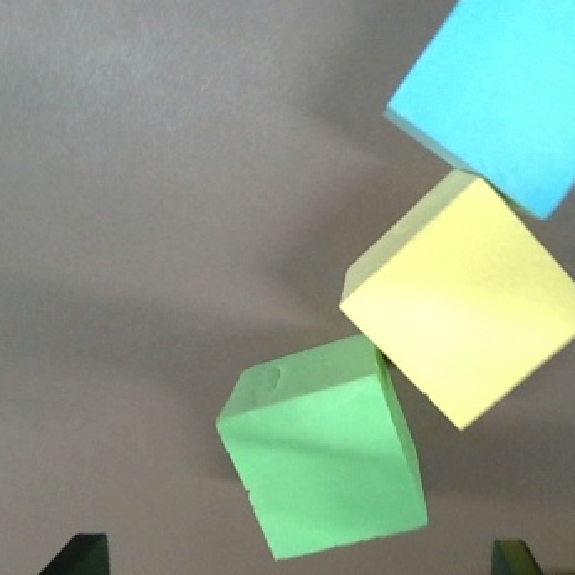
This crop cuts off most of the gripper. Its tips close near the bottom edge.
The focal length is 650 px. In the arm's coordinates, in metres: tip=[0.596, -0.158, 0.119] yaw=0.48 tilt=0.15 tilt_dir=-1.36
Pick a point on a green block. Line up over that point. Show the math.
Green block: at (322, 446)
Spot straight below the gripper: (320, 460)
Gap right in the picture: about 0.001 m
Gap up in the picture: about 0.005 m
Picture right, in the arm's axes = (cos(yaw), sin(yaw)) = (cos(0.48), sin(0.48)) = (0.887, 0.462)
Picture up, in the arm's axes = (-sin(yaw), cos(yaw)) = (-0.462, 0.887)
Move = gap right * picture right + gap up * picture up = 0.001 * (0.887, 0.462) + 0.005 * (-0.462, 0.887) = (-0.001, 0.005) m
New position = tip + move = (0.596, -0.158) + (-0.001, 0.005) = (0.595, -0.153) m
Length of the move = sqrt((-0.001)^2 + 0.005^2) = 0.005 m
Lined up already (within 0.02 m)? 0.005 < 0.02, so yes
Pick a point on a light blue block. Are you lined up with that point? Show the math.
Light blue block: at (528, 71)
Spot straight below the gripper: (320, 460)
Gap right in the picture: about 0.066 m
Gap up in the picture: about 0.127 m
Picture right, in the arm's axes = (cos(yaw), sin(yaw)) = (cos(0.48), sin(0.48)) = (0.887, 0.462)
Picture up, in the arm's axes = (-sin(yaw), cos(yaw)) = (-0.462, 0.887)
Move = gap right * picture right + gap up * picture up = 0.066 * (0.887, 0.462) + 0.127 * (-0.462, 0.887) = (0.000, 0.143) m
New position = tip + move = (0.596, -0.158) + (0.000, 0.143) = (0.596, -0.015) m
Length of the move = sqrt(0.000^2 + 0.143^2) = 0.143 m
Lined up (within 0.02 m)? 0.143 >= 0.02, so no
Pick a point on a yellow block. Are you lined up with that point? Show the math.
Yellow block: at (471, 297)
Spot straight below the gripper: (320, 460)
Gap right in the picture: about 0.051 m
Gap up in the picture: about 0.058 m
Picture right, in the arm's axes = (cos(yaw), sin(yaw)) = (cos(0.48), sin(0.48)) = (0.887, 0.462)
Picture up, in the arm's axes = (-sin(yaw), cos(yaw)) = (-0.462, 0.887)
Move = gap right * picture right + gap up * picture up = 0.051 * (0.887, 0.462) + 0.058 * (-0.462, 0.887) = (0.018, 0.075) m
New position = tip + move = (0.596, -0.158) + (0.018, 0.075) = (0.614, -0.083) m
Length of the move = sqrt(0.018^2 + 0.075^2) = 0.077 m
Lined up (within 0.02 m)? 0.077 >= 0.02, so no
